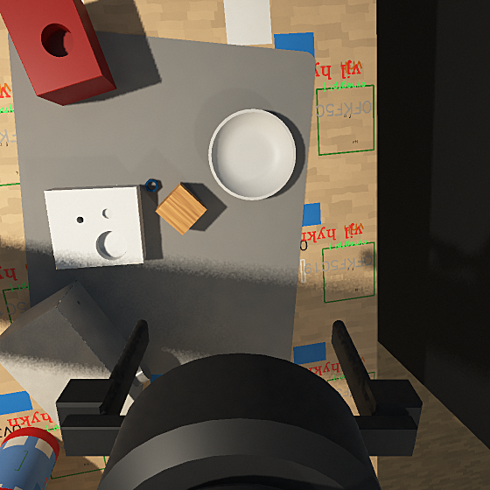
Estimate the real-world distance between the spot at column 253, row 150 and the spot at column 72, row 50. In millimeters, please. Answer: 191 millimeters
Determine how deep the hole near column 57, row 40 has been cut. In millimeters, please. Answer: 21 millimeters
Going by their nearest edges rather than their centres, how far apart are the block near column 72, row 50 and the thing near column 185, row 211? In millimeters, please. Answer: 110 millimeters
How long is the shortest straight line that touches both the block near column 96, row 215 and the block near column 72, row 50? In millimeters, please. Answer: 80 millimeters
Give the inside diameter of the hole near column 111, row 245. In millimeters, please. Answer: 31 millimeters
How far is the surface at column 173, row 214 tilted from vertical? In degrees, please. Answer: 90 deg
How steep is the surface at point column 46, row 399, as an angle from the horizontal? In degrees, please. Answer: 0 deg
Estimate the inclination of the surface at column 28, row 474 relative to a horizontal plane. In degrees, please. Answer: 90 deg
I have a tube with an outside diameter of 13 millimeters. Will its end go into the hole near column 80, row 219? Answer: nope
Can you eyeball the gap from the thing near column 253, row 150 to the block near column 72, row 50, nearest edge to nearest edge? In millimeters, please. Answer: 104 millimeters
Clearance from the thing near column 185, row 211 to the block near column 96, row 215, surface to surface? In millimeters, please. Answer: 17 millimeters
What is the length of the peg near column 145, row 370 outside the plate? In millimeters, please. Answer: 15 millimeters
